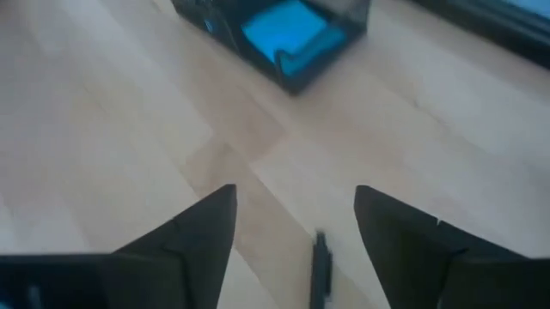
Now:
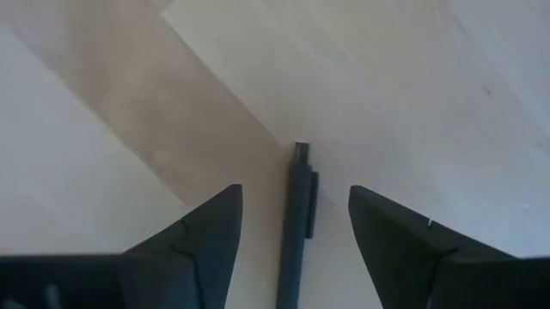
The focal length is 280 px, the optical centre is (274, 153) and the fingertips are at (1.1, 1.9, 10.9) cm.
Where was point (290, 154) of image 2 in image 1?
[315, 241]
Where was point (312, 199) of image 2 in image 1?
[329, 265]
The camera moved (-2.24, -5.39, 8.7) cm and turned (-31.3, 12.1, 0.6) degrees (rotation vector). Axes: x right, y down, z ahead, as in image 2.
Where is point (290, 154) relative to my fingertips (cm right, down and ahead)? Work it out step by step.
Same point in image 1: (315, 241)
Lens distortion: small
With the camera's turn undone = (315, 241) rotated by (31.3, -12.1, -0.6) degrees = (254, 83)
Disparity in y = 83 − 154 = -71 px
Pixels from centre = 83 − 153 = -70 px
Depth = (focal length × move down − pixels from centre × move ahead) / disparity = (280 × (-5.39) − (-70) × 8.7) / (-71) = (-1509.2 − (-609)) / (-71) = -900.2 / (-71) = 12.7 cm
Right of the camera = (x − centre x) × depth / focal length = (290 − 274) × 12.7 / 280 = 0.7 cm
Down from the camera = (y − centre y) × depth / focal length = (154 − 153) × 12.7 / 280 = 0.0 cm
From the fingertips = (right, down, depth) − fingertips = (0.7, 0.0, 12.7) − (1.1, 1.9, 10.9) = (-0.4, -1.9, 1.8) cm
Between the fingers? no
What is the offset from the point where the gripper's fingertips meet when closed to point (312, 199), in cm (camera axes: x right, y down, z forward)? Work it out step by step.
Same point in image 1: (329, 265)
Lens distortion: small
With the camera's turn undone = (329, 265) rotated by (31.3, -12.1, -0.6) degrees = (267, 105)
Disparity in y = 105 − 199 = -94 px
Pixels from centre = 105 − 153 = -48 px
Depth = (focal length × move down − pixels from centre × move ahead) / disparity = (280 × (-5.39) − (-48) × 8.7) / (-94) = (-1509.2 − (-417.6)) / (-94) = -1091.6 / (-94) = 11.6 cm
Right of the camera = (x − centre x) × depth / focal length = (312 − 274) × 11.6 / 280 = 1.6 cm
Down from the camera = (y − centre y) × depth / focal length = (199 − 153) × 11.6 / 280 = 1.9 cm
From the fingertips = (right, down, depth) − fingertips = (1.6, 1.9, 11.6) − (1.1, 1.9, 10.9) = (0.5, 0.0, 0.7) cm
Between the fingers? maybe
